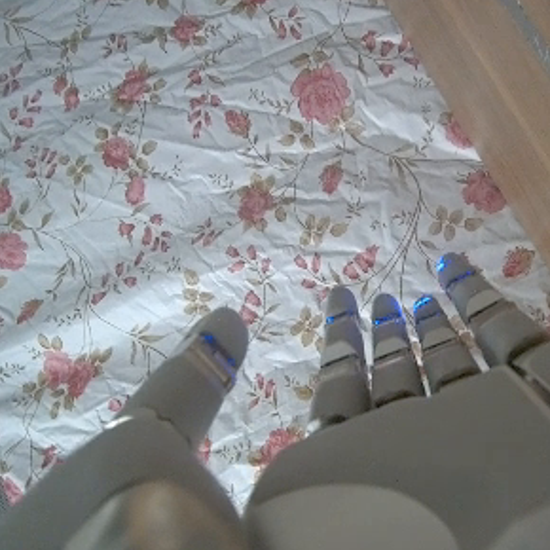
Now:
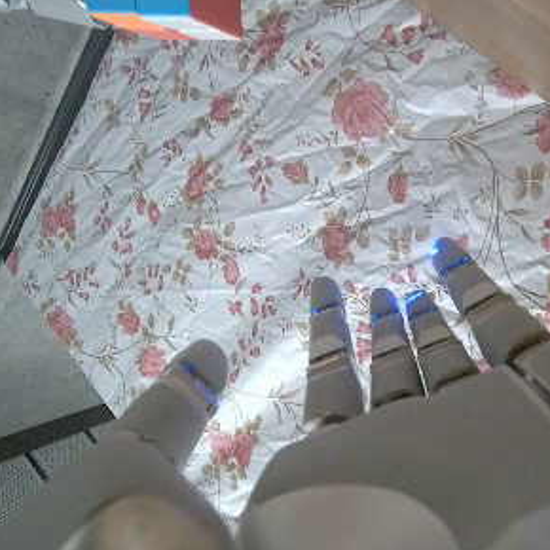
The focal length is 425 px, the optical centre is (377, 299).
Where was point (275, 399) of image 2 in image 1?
[136, 338]
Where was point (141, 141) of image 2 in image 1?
[86, 21]
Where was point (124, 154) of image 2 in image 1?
[61, 25]
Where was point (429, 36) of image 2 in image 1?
[403, 58]
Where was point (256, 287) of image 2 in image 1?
[157, 217]
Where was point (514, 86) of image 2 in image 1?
[460, 135]
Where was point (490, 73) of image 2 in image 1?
[444, 114]
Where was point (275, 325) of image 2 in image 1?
[162, 262]
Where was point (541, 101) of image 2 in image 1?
[478, 159]
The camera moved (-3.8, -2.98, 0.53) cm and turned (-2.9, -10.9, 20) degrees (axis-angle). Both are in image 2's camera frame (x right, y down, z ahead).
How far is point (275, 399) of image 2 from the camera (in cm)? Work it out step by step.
Same point in image 1: (136, 338)
Lens distortion: small, but non-square pixels can throw off triangulation
Depth ≈ 67.8 cm
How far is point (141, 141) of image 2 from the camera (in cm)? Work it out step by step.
Same point in image 1: (86, 21)
Lens distortion: small, but non-square pixels can throw off triangulation
Depth ≈ 78.9 cm
